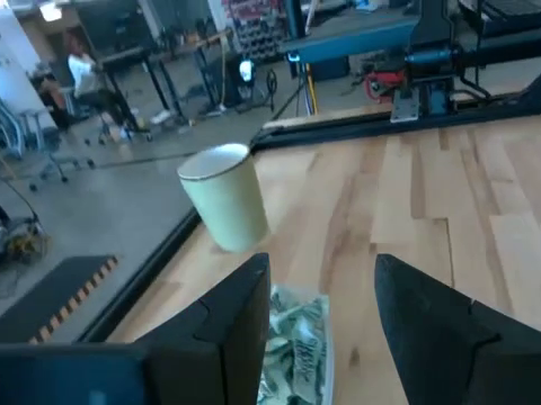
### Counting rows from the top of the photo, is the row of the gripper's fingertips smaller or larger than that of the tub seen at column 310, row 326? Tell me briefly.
The row number is smaller for the gripper's fingertips.

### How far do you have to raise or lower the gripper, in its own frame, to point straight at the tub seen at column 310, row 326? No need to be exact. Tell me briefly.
The gripper should go 0.12 metres down.

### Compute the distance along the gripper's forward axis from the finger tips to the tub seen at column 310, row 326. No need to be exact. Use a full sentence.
For the fingertips to be even with the tub seen at column 310, row 326, the arm must advance 0.13 metres.

